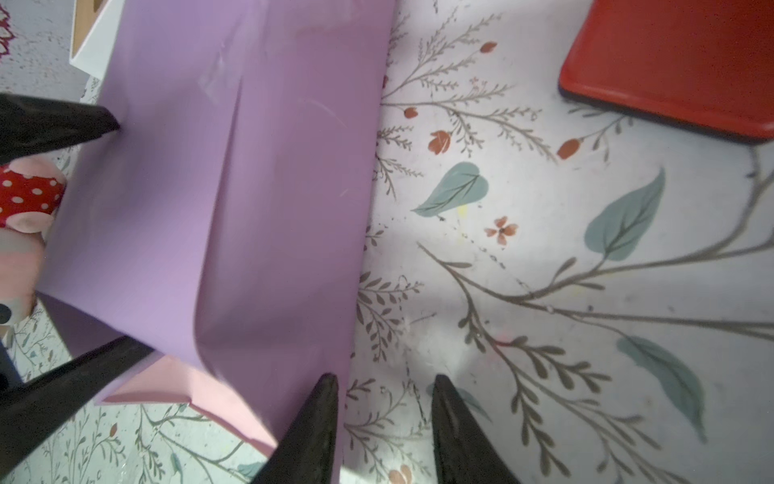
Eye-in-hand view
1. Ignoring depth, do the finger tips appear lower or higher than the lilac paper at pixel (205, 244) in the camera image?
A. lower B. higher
A.
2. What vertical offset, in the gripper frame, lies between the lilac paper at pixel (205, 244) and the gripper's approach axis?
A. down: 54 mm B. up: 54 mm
B.
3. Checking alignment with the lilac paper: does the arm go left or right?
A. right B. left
B.
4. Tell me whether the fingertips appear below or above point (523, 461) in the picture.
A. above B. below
A.
